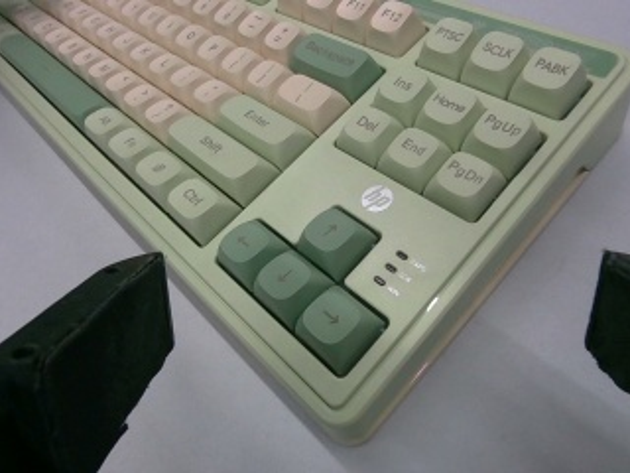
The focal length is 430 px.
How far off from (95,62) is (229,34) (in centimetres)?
7.0

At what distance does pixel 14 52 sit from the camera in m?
0.242

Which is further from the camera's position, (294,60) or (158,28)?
(158,28)

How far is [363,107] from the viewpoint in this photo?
155mm

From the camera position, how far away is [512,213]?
0.119 meters

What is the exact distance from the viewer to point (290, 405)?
0.126 m

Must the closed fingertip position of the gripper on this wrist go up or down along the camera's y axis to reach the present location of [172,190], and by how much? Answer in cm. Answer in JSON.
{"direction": "up", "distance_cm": 2.2}

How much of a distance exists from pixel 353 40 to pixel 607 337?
0.477 feet

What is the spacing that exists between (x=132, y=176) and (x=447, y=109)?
11.5 cm

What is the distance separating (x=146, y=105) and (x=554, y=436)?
18.4cm

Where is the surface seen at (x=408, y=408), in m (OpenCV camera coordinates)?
(0.027, 0.049, 0.121)

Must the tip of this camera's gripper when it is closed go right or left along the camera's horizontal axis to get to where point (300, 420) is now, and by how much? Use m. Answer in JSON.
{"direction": "left", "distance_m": 0.019}

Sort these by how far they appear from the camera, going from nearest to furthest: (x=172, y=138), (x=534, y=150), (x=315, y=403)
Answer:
(x=315, y=403) < (x=534, y=150) < (x=172, y=138)

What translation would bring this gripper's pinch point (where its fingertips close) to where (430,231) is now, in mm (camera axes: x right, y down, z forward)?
(17, -8, 7)

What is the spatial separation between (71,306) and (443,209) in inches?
3.66

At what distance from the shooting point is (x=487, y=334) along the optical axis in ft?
0.418

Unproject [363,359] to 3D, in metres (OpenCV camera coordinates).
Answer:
(0.012, 0.031, 0.108)

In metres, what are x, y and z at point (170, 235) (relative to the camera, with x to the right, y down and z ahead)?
(-0.047, 0.000, 0.143)

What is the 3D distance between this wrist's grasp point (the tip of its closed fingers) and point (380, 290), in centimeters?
0.9

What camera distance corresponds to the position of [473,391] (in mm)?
119

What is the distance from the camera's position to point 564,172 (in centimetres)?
12.7

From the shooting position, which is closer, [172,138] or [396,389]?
[396,389]

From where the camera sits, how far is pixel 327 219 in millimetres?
128

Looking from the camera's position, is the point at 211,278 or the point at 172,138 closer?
the point at 211,278

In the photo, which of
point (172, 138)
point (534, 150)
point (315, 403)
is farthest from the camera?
point (172, 138)

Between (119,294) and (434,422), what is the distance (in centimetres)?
8.9

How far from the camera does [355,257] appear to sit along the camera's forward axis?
0.121 m
